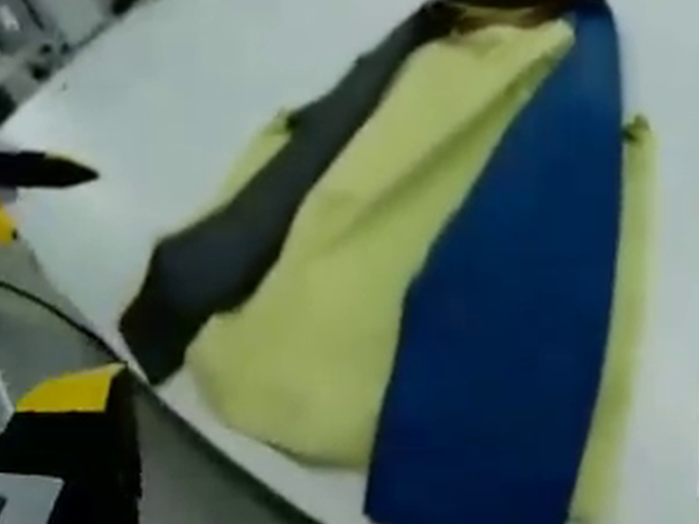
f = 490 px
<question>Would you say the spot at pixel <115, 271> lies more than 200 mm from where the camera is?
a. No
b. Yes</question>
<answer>b</answer>
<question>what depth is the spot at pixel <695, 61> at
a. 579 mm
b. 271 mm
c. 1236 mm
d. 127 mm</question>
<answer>b</answer>
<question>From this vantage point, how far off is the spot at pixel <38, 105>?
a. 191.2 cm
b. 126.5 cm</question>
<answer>b</answer>
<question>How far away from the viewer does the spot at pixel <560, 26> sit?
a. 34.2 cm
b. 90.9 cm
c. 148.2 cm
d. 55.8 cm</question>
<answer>a</answer>
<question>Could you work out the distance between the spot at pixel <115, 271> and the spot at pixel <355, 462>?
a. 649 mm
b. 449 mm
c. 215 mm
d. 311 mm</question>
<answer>d</answer>
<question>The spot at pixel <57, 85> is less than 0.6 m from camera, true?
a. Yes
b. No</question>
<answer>b</answer>
